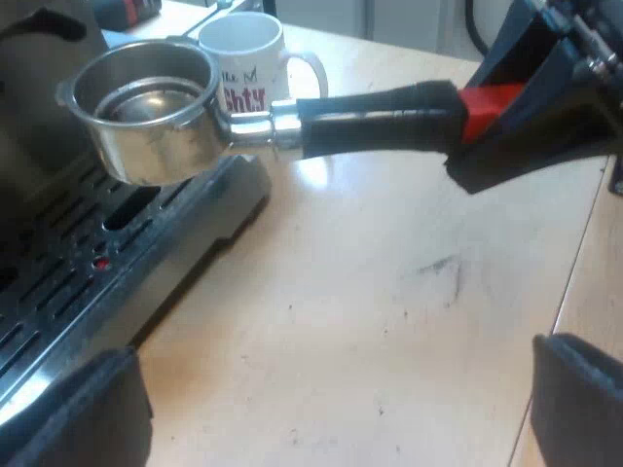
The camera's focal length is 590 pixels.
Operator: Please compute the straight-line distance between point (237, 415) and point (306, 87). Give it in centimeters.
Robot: 39.1 cm
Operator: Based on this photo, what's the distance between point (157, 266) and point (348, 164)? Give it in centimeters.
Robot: 21.8 cm
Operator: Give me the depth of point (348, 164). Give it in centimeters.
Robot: 54.8 cm
